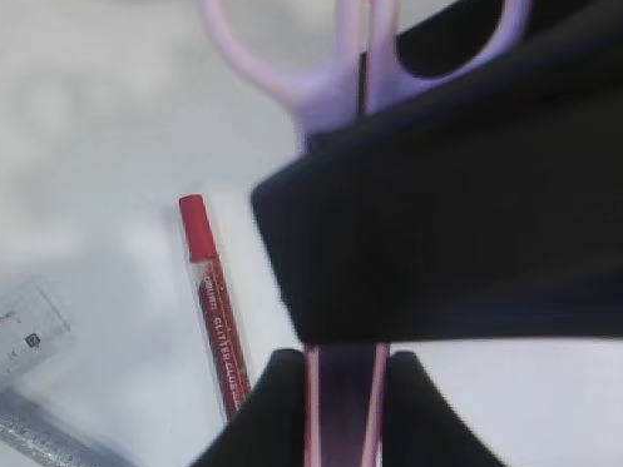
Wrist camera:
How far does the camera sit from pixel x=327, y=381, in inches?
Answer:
The camera is 4.4 in from pixel x=327, y=381.
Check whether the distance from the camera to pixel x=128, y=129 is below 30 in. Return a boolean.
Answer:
True
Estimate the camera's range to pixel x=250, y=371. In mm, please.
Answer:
The depth is 303 mm.
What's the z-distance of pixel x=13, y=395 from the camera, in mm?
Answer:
It's roughly 284 mm from the lens.
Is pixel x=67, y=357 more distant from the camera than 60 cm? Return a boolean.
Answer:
False
